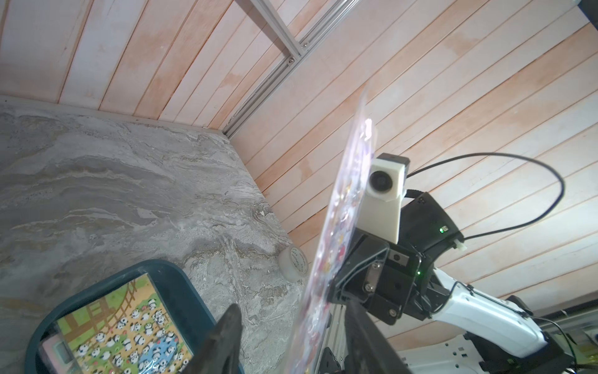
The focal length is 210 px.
In three-dimensional space, how far apart are point (278, 233) and the tape roll at (293, 262)?
Answer: 5.0 in
Kindly provide the distance between point (327, 173) and point (397, 192).
Answer: 21.8 in
camera to the tape roll at (293, 262) distance pls
Answer: 23.9 in
Please identify which of point (270, 350) and point (327, 173) is nearest the camera.
Answer: point (270, 350)
